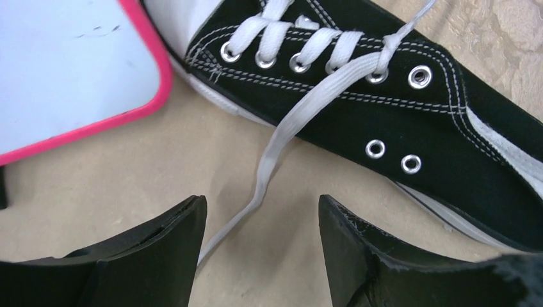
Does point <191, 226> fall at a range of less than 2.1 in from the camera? Nope.
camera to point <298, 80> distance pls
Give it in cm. Roughly 13.0 cm.
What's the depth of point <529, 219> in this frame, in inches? Roughly 4.6 in.
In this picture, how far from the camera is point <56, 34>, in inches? Roughly 4.3 in.
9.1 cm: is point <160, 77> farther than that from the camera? Yep.
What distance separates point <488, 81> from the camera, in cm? Roughly 15.8 cm.
